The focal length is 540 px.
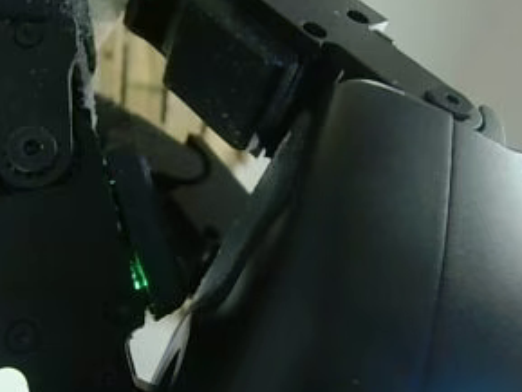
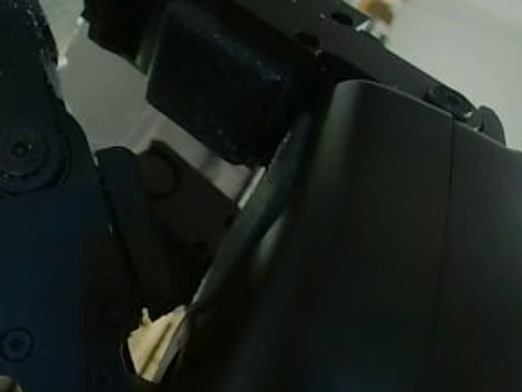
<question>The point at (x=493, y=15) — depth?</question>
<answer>Approximately 421.7 centimeters.</answer>
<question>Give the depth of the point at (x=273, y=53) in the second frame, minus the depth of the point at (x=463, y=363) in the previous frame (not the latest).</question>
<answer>3.4 centimeters.</answer>
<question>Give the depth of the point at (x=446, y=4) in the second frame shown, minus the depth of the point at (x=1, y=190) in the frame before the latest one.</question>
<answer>417.2 centimeters.</answer>
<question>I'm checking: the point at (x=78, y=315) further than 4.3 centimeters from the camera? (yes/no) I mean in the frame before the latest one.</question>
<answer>Yes.</answer>
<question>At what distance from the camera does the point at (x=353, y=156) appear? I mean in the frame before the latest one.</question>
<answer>Approximately 6.8 centimeters.</answer>
